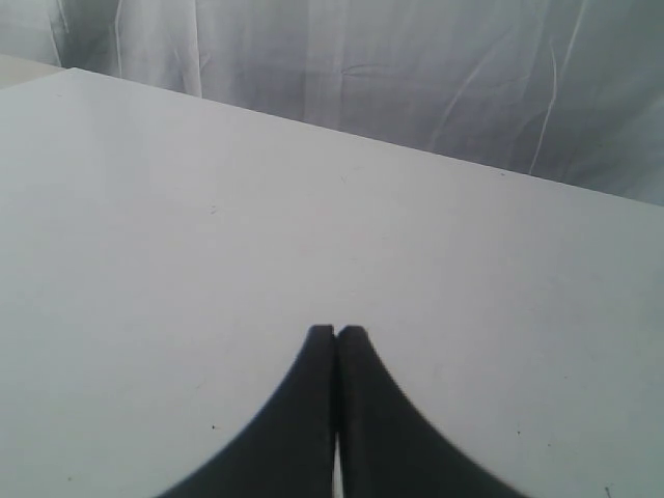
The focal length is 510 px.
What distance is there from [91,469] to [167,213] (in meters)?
0.262

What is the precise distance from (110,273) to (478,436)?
0.294 m

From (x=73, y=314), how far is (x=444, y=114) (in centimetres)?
60.7

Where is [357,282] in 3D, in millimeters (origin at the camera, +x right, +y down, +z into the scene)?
(23, 48, 432)

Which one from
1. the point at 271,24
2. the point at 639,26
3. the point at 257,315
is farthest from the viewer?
the point at 271,24

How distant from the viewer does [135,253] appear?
432mm

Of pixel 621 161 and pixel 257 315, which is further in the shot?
pixel 621 161

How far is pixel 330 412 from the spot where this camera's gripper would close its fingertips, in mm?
37

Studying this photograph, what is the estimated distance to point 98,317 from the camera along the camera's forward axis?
0.364 m

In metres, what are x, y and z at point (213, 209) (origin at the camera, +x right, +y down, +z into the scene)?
(-0.117, -0.017, 0.508)

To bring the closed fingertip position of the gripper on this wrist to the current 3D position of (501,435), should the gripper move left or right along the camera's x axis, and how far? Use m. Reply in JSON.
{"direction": "right", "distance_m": 0.104}

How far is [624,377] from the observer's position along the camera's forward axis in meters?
0.374

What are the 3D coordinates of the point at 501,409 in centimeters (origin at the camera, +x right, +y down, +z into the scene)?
(11.2, 12.0, 33.6)

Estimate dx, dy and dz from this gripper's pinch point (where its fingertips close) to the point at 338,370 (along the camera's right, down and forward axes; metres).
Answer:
(0.000, -0.005, -0.026)

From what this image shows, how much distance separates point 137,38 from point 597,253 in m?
0.793

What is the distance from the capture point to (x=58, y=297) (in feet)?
1.241

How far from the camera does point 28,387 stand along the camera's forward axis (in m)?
0.310

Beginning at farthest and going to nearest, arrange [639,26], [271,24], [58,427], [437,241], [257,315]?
[271,24] > [639,26] > [437,241] > [257,315] > [58,427]

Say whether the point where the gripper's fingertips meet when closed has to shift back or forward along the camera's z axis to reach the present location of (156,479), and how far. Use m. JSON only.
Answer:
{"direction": "forward", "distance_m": 0.151}

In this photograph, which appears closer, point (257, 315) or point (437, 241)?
point (257, 315)

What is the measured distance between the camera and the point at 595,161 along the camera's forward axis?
74.8 cm

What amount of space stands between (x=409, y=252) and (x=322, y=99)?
44.4 cm

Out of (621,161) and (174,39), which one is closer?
(621,161)

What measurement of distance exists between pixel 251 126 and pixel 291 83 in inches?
7.03

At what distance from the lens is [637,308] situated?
0.447 m

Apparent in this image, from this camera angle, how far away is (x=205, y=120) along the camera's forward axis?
0.703m

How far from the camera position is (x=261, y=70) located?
2.798ft
